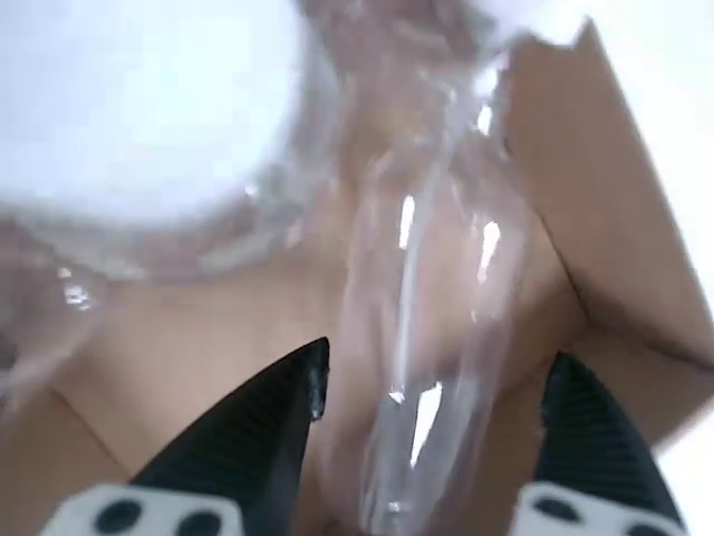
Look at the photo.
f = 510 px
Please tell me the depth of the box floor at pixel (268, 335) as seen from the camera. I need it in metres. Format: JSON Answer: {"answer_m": 0.165}
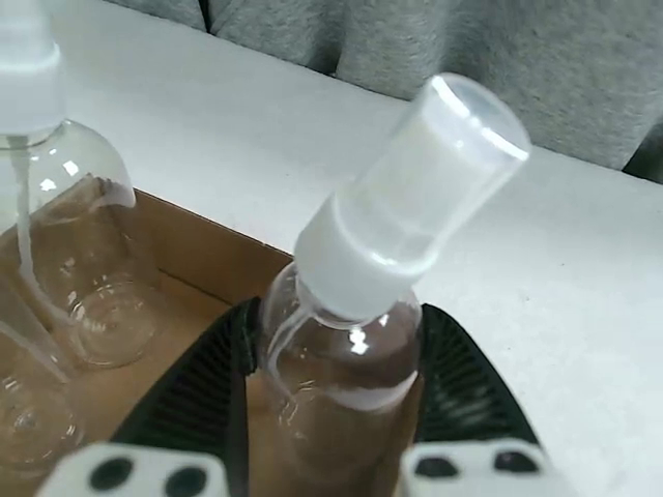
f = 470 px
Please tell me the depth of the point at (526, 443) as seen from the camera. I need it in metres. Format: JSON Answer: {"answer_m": 0.078}
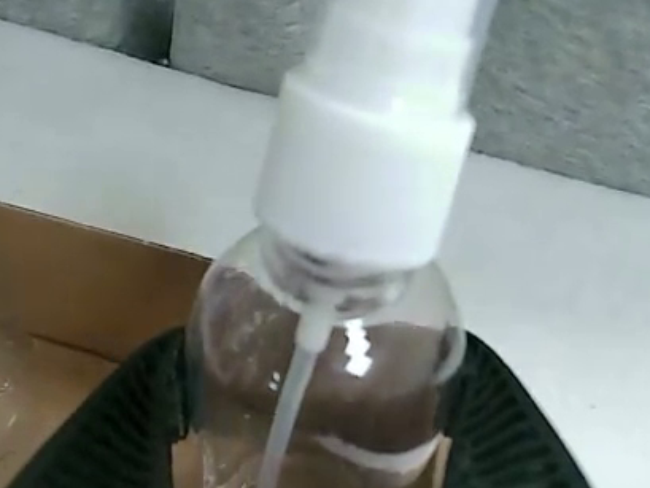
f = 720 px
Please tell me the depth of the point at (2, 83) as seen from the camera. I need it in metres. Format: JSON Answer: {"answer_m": 0.272}
